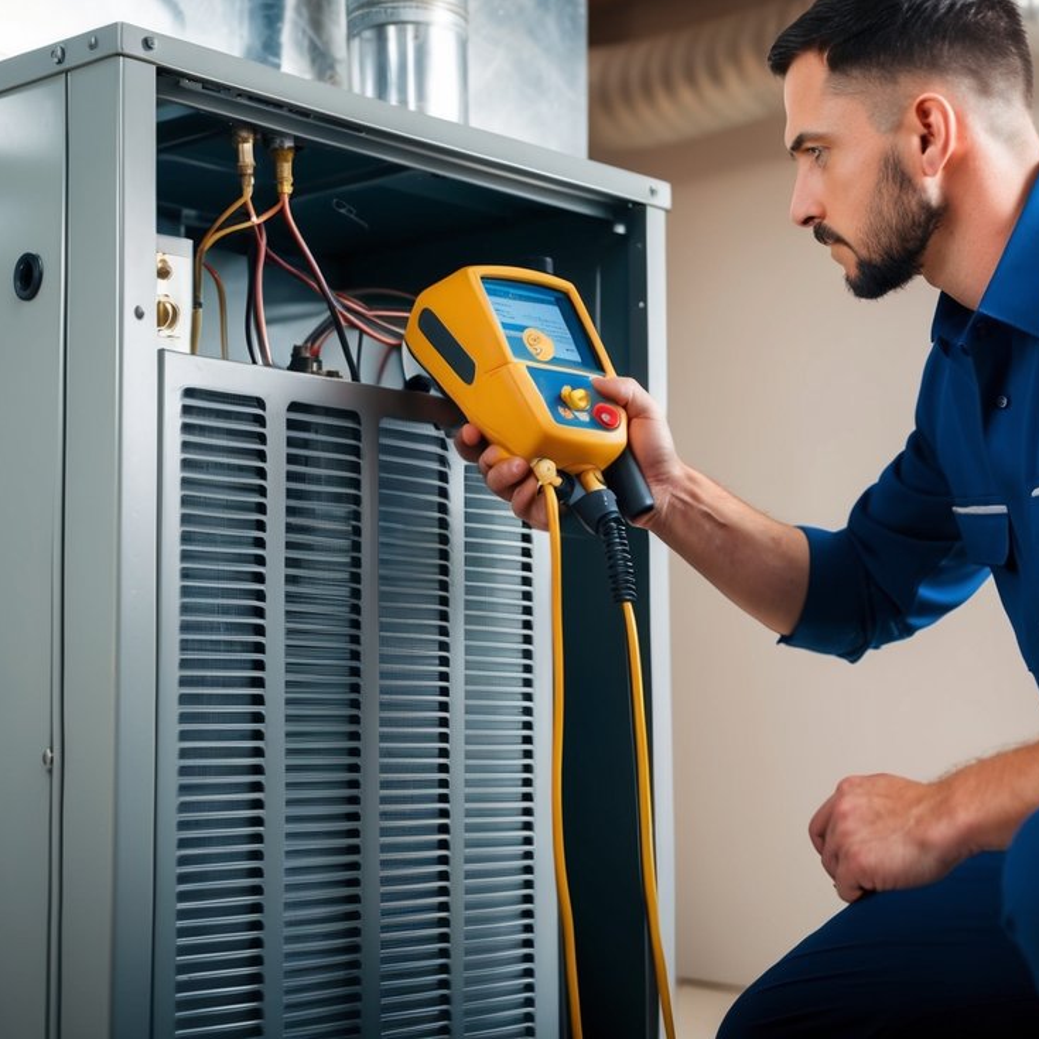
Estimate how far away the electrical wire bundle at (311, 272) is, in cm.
146.4
